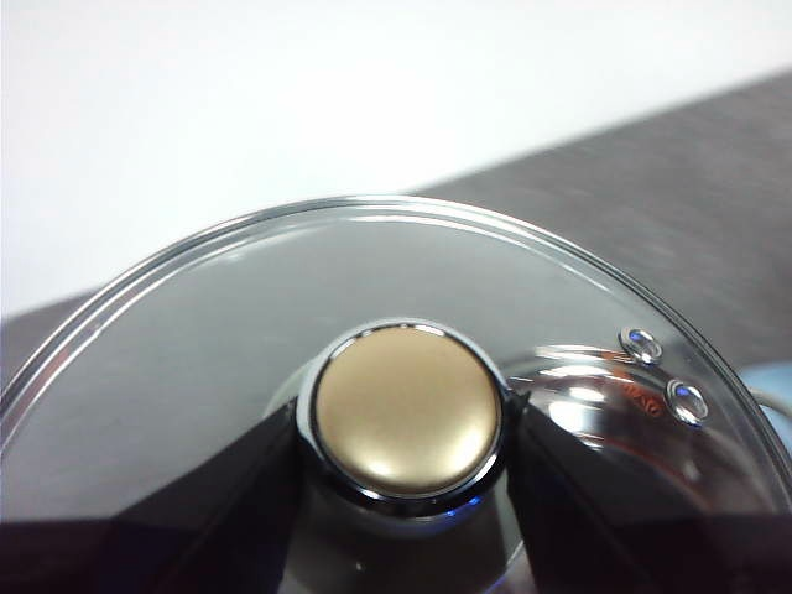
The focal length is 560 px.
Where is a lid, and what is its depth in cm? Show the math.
Position in the image: (202, 340)
Edges: (28, 362), (714, 353)
Span in the image = √((714 − 28)² + (362 − 353)²) = 686 px
Real span ≈ 20.5 cm
Distance from the camera = focal length × real span / span in the image = 560 × 20.5 / 686 = 16.7 cm
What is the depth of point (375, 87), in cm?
70.9
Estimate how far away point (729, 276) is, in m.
0.631
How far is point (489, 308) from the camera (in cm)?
18.6
